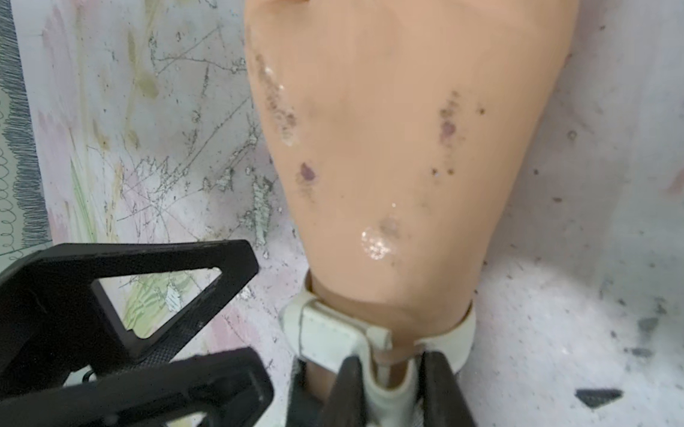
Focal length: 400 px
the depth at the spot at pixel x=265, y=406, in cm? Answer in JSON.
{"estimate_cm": 11.4}

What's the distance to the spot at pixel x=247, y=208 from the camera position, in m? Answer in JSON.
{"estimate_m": 0.219}

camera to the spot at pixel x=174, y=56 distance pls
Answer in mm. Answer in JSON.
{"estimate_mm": 236}

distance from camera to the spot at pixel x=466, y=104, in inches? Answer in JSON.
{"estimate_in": 3.1}

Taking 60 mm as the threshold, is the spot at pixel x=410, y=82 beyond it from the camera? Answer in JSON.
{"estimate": true}

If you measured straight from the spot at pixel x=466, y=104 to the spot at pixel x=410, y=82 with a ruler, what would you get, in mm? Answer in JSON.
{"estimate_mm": 13}

